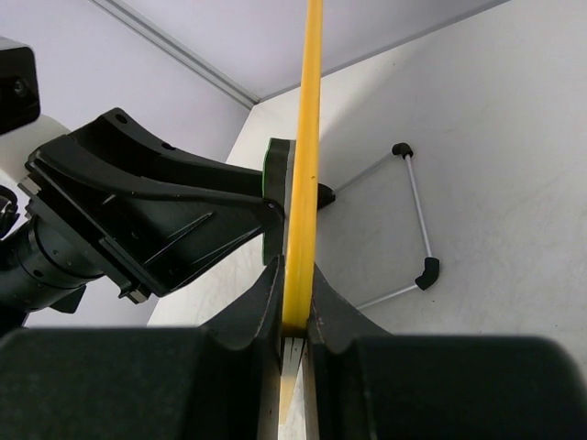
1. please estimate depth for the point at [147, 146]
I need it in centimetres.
21.3cm, roughly.
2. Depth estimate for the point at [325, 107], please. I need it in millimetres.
Depth: 545mm.
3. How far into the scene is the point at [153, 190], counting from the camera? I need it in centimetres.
Its depth is about 18.5cm.
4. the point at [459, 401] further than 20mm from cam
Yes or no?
Yes.
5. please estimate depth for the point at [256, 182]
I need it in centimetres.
Close to 21.4cm.
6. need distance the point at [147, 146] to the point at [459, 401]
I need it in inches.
approx 8.6in
